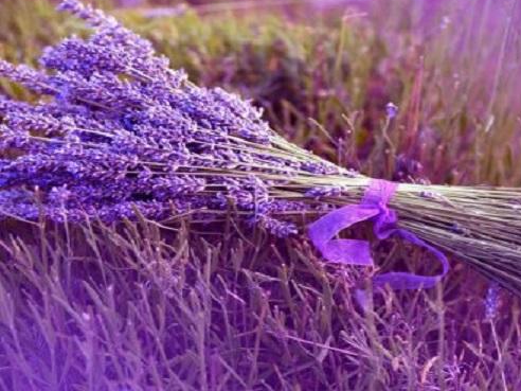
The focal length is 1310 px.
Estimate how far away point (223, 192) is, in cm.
104.5
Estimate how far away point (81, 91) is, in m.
1.06
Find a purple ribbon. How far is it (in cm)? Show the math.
Location: (381, 232)
Opposite edges: (328, 213), (443, 277)
Size in the image = sqrt((443 - 328)^2 + (277 - 213)^2) = 132 px
Real size ≈ 10.4 cm
Depth = focal length * real size / size in the image = 1310 * 10.4 / 132 = 103.2 cm
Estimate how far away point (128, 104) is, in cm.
107.4
